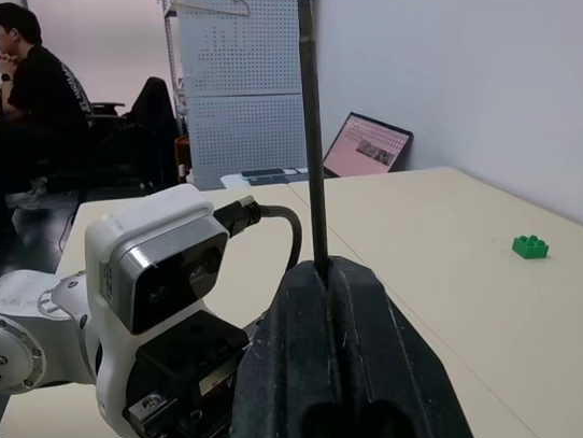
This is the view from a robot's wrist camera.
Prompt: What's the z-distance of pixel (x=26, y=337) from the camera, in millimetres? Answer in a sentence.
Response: In this image, the depth of pixel (x=26, y=337) is roughly 203 mm.

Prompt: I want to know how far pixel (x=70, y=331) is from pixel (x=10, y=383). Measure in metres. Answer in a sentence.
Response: The segment joining pixel (x=70, y=331) and pixel (x=10, y=383) has a length of 0.051 m.

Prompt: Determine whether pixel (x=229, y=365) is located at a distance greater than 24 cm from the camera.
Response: No

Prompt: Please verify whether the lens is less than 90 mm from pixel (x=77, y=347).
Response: No

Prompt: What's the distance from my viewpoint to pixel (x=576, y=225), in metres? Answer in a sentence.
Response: Measured from the camera, pixel (x=576, y=225) is 0.647 m away.

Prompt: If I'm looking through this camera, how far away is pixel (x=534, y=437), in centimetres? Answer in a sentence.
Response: From where the picture was taken, pixel (x=534, y=437) is about 30.7 cm away.

